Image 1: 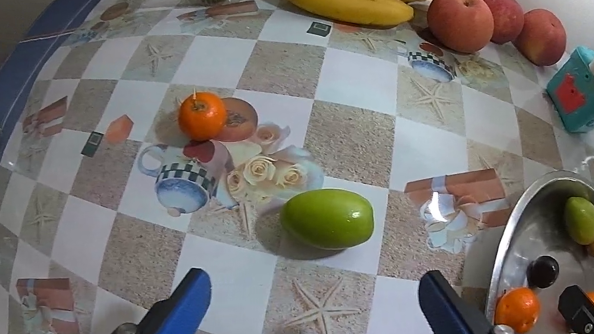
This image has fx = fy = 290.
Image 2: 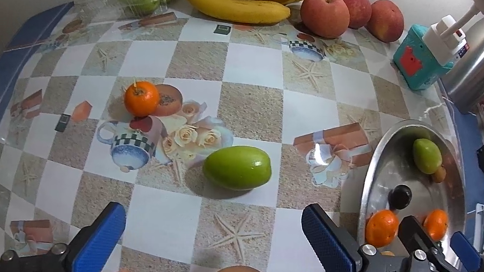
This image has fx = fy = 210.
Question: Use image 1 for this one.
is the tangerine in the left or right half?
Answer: Right.

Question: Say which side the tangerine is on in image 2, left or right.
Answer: Left.

